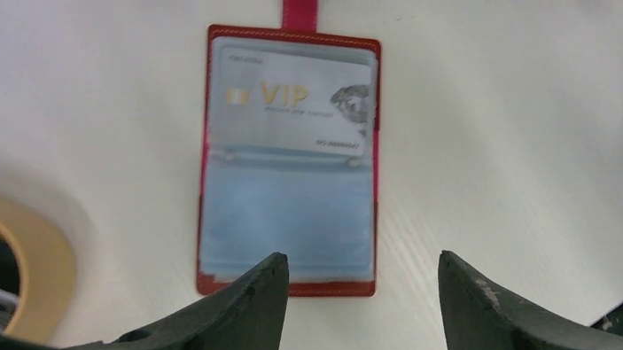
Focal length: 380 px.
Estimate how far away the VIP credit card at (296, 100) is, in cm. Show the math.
True size ≈ 9.6 cm
Opposite edges: (209, 94), (374, 106)
Size in the image = sqrt((374 - 209)^2 + (106 - 94)^2) = 165 px
Depth = focal length * true size / size in the image = 380 * 9.6 / 165 = 22.1 cm
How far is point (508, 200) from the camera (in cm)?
24.9
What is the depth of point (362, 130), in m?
0.23
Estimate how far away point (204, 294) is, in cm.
21.8
